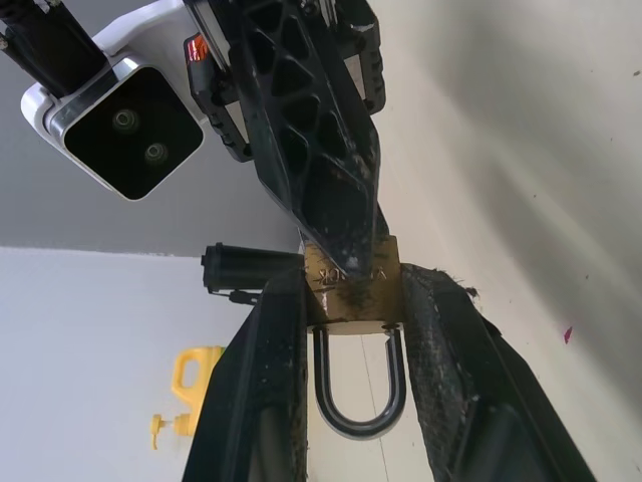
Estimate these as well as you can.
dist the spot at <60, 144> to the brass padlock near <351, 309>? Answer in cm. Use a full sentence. The segment joining the spot at <60, 144> and the brass padlock near <351, 309> has a length of 11.3 cm.
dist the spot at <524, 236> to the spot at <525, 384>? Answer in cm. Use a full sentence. The segment joining the spot at <524, 236> and the spot at <525, 384> has a length of 13.6 cm.
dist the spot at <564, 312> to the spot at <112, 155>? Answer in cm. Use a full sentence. The segment joining the spot at <564, 312> and the spot at <112, 155> has a length of 18.0 cm.
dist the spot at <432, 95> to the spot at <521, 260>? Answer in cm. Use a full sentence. The segment joining the spot at <432, 95> and the spot at <521, 260> has a length of 14.8 cm.
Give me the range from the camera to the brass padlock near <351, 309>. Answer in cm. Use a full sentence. The distance between the camera and the brass padlock near <351, 309> comes out to 8.7 cm.
